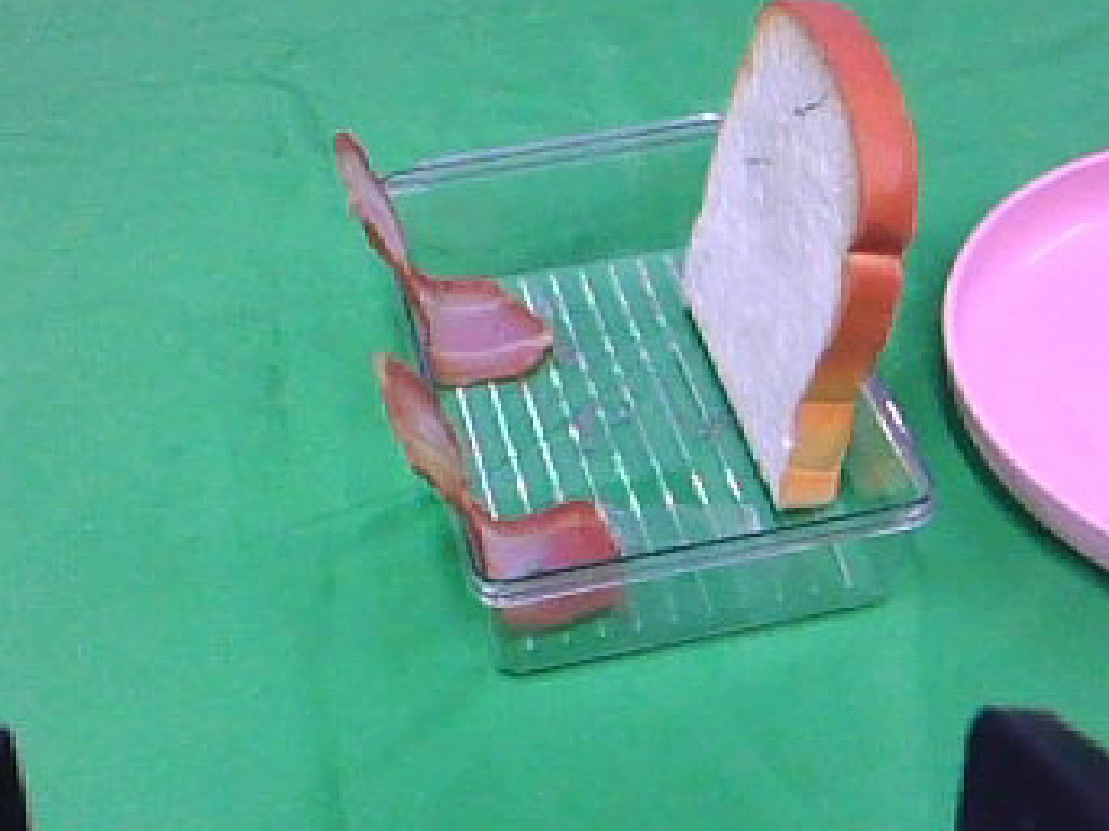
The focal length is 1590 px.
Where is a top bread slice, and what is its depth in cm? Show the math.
Location: (803, 231)
Opposite edges: (747, 442), (862, 24)
Size in the image = sqrt((862 - 747)^2 + (442 - 24)^2) = 434 px
Real size: about 13.6 cm
Distance = focal length * real size / size in the image = 1590 * 13.6 / 434 = 49.8 cm
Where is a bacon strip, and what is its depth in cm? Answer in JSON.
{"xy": [480, 334], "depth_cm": 55.5}
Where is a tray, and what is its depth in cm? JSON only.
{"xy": [580, 221], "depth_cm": 57.8}
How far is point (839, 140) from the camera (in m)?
0.431
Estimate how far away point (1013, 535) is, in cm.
49.1
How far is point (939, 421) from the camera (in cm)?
52.3
